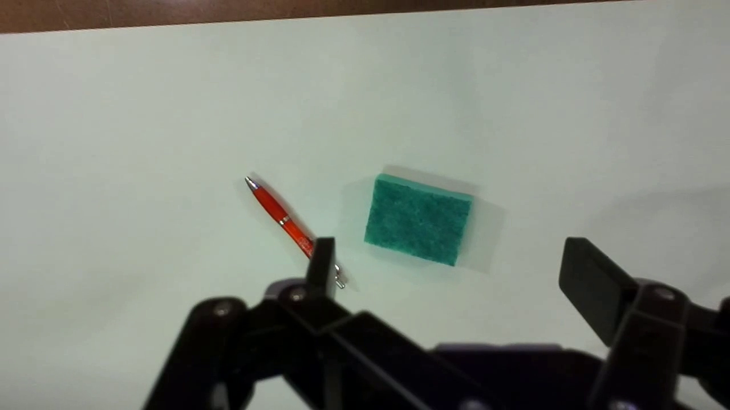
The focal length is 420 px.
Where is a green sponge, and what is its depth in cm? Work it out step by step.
Position in the image: (419, 212)
Edges: (370, 207), (463, 231)
Apparent span = √((463 - 370)² + (231 - 207)²) = 96 px
Real span ≈ 8.1 cm
Depth = focal length × real span / apparent span = 420 × 8.1 / 96 = 35.4 cm
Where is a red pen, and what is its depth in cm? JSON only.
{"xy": [275, 209], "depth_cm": 39.2}
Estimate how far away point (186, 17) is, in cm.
107.7
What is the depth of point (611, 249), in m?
0.346
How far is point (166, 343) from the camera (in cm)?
49.1
